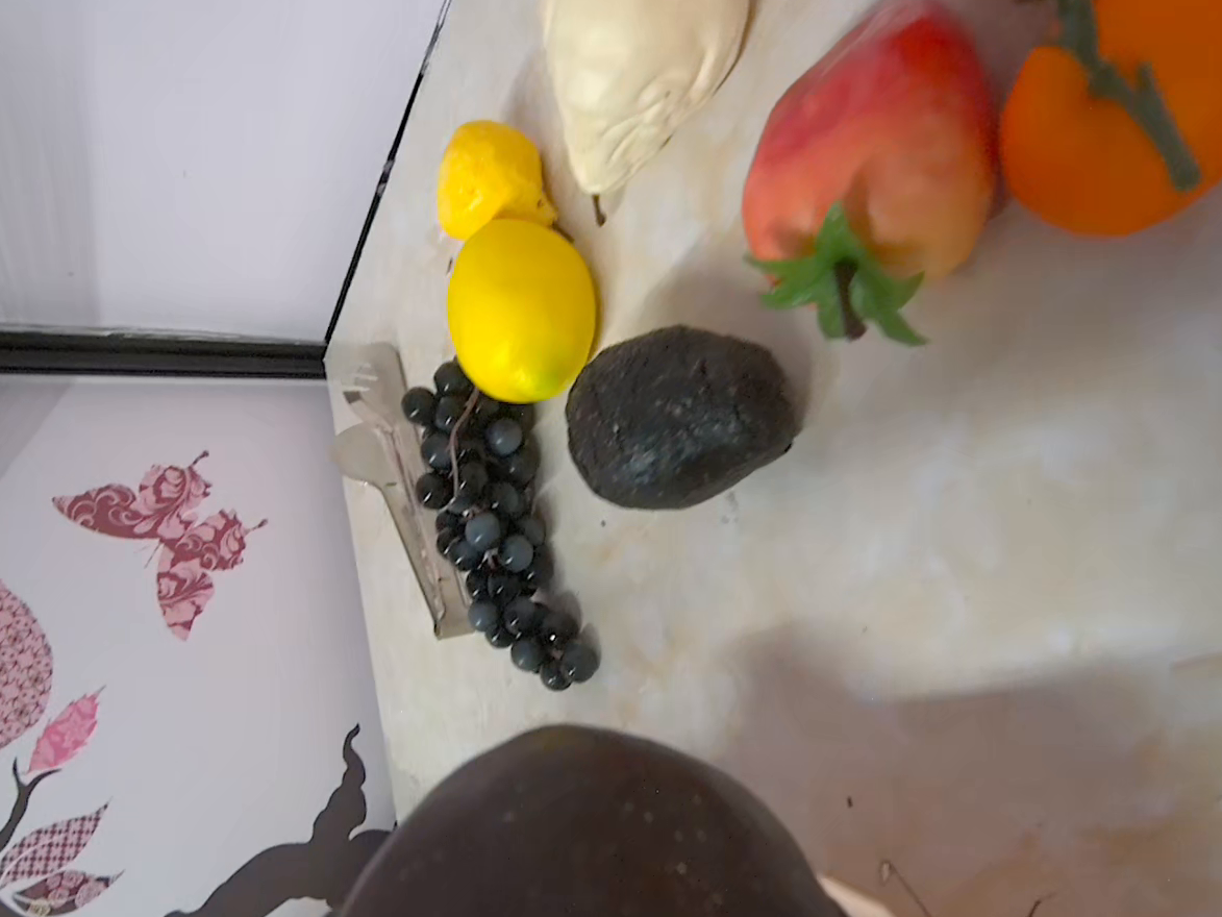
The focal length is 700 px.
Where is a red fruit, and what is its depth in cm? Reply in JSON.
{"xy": [869, 198], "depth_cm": 15.4}
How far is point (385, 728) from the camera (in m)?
0.696
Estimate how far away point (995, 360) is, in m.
0.178
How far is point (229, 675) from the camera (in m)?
0.720
